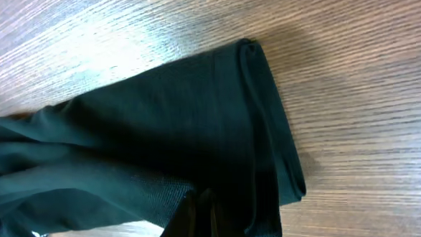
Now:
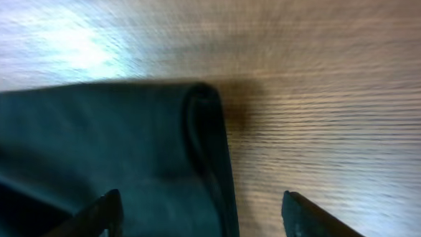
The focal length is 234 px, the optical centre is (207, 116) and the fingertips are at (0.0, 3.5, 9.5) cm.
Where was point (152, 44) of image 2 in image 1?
[197, 17]
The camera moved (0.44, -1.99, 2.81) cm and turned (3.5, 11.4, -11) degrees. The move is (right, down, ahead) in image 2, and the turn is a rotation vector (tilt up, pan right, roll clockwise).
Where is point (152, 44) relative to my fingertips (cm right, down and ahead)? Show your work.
Match in image 1: (197, 17)
Lens distortion: small
Without the rotation = (197, 17) rotated by (-3.5, -11.4, 11) degrees = (168, 27)
Parallax in y = 27 − 44 = -17 px
Pixels from centre = 27 − 116 = -89 px
Depth = (focal length × move down − pixels from centre × move ahead) / parallax = (234 × (-1.99) − (-89) × 2.81) / (-17) = (-465.66 − (-250.09)) / (-17) = -215.57 / (-17) = 12.7 cm
Right of the camera = (x − centre x) × depth / focal length = (152 − 207) × 12.7 / 234 = -3.0 cm
Down from the camera = (y − centre y) × depth / focal length = (44 − 116) × 12.7 / 234 = -3.9 cm
Offset = (right, down, depth) − fingertips = (-3.0, -3.9, 12.7) − (0.0, 3.5, 9.5) = (-3.0, -7.4, 3.2) cm
Between the fingers? no
